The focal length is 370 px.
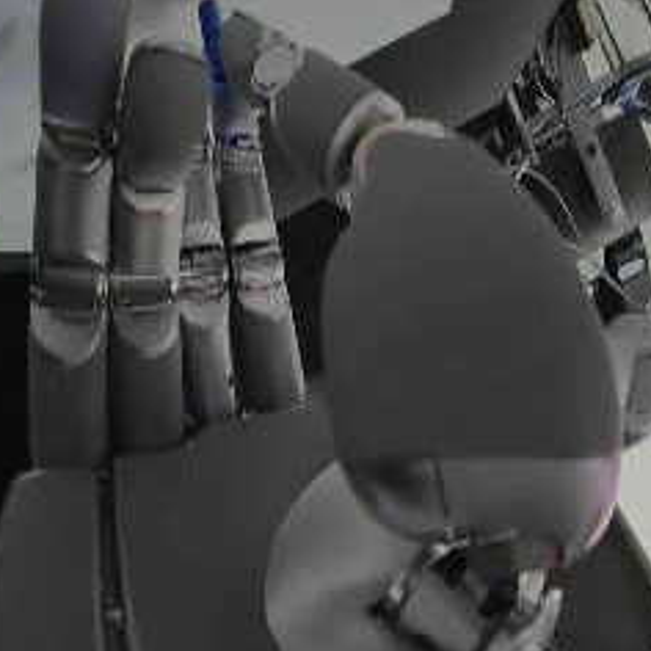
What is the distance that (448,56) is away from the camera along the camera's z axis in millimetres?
285

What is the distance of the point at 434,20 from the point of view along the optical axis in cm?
21.5

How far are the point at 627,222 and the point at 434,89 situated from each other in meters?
1.045

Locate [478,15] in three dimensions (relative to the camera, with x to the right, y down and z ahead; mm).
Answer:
(127, -188, 231)

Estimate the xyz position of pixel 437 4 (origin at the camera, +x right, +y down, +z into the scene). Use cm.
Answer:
(7.7, -16.2, 19.2)

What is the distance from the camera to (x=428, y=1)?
0.609 feet

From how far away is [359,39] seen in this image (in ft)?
0.647

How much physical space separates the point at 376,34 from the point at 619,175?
1.170 meters

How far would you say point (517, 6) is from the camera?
237mm

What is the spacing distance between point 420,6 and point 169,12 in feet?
0.519

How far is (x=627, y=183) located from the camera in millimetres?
912

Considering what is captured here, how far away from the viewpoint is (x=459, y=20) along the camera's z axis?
0.745 ft

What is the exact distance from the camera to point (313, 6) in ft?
0.481

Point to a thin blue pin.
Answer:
(213, 45)
